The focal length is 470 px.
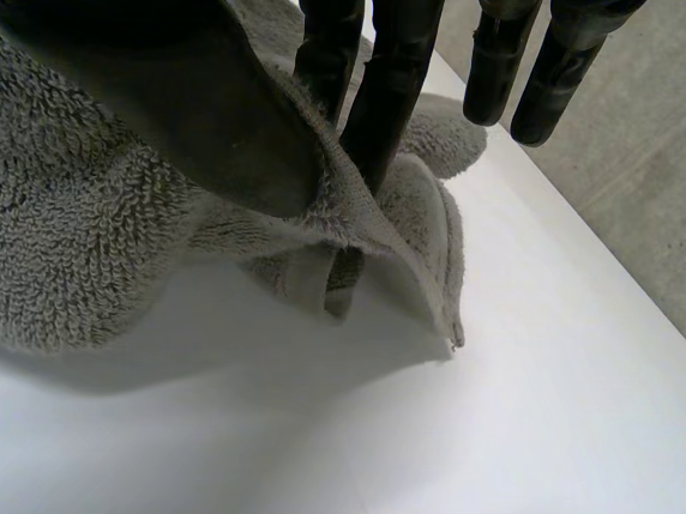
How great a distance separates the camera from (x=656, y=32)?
0.586 metres

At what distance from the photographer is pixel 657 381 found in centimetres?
43.2

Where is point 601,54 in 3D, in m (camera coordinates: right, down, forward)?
(0.353, -0.277, 0.634)

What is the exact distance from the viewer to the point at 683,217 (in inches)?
22.03

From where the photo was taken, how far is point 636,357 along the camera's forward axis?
44.3cm

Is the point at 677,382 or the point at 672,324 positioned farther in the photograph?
the point at 672,324

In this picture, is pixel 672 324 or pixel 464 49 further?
pixel 464 49

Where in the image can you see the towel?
[73, 242]

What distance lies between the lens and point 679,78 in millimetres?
567

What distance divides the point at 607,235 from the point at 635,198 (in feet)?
0.188

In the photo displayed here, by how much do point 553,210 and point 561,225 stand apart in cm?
3.1

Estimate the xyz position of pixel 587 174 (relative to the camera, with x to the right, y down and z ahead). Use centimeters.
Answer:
(33.6, -11.4, 64.5)

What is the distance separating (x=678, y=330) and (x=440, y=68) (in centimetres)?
51.6

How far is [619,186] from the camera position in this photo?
2.016ft

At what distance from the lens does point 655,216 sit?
582 mm

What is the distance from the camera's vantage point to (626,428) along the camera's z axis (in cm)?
35.4

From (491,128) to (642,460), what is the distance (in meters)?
0.489
